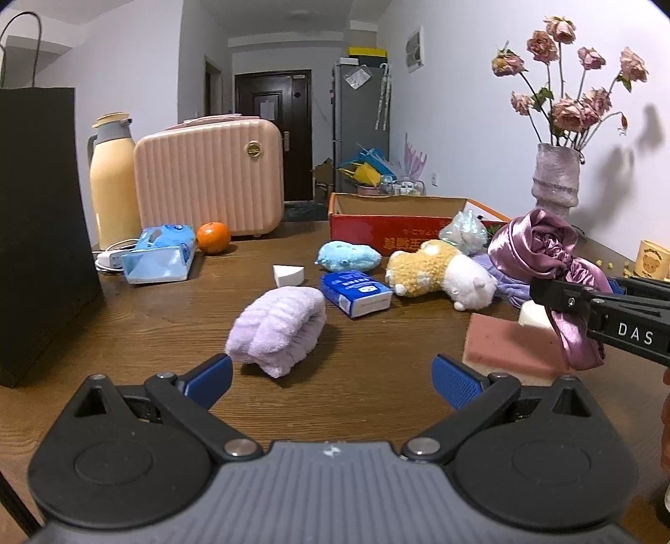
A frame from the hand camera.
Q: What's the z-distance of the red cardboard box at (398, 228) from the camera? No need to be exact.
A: 49 centimetres
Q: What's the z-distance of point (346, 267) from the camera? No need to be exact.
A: 43 centimetres
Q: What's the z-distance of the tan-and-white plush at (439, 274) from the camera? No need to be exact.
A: 36 centimetres
